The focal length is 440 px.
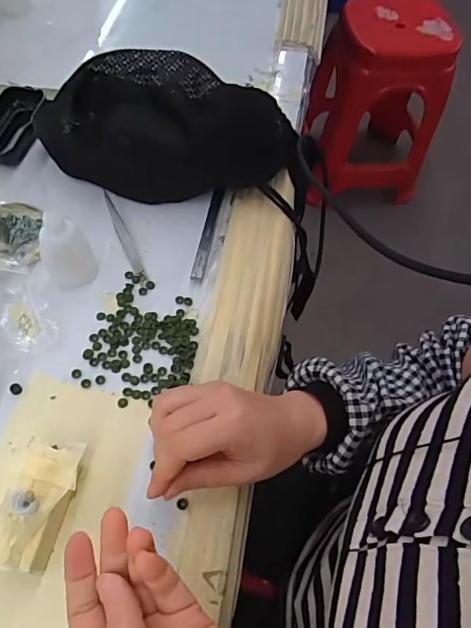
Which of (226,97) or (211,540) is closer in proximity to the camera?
(211,540)

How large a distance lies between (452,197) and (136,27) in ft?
4.71

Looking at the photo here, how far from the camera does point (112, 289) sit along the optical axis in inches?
16.16

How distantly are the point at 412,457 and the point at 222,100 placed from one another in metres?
0.32

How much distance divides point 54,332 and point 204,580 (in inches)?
9.11

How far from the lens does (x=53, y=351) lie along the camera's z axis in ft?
1.19

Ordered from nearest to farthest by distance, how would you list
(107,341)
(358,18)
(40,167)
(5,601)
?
(5,601), (107,341), (40,167), (358,18)

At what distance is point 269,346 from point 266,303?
0.149 feet

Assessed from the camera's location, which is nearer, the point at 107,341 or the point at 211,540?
the point at 211,540

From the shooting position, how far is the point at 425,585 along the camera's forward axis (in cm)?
20.2

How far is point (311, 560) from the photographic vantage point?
0.36 metres

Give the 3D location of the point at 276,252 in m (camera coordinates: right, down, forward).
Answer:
(0.040, -0.060, 0.455)

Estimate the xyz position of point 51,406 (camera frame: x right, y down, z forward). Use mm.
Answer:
(-151, 77, 344)

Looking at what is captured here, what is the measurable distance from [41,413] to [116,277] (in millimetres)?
145

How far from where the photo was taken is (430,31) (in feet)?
4.41

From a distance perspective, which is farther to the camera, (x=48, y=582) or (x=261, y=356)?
(x=261, y=356)

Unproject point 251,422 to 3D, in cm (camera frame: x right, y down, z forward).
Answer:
(1.0, 7.2, 28.3)

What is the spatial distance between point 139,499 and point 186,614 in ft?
0.35

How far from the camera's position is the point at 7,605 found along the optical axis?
267 mm

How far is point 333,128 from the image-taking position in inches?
56.17

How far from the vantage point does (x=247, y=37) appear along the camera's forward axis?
3.635 ft

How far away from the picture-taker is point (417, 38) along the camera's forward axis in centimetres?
133.3

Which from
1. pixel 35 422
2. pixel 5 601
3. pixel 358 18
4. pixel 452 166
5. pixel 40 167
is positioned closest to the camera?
pixel 5 601
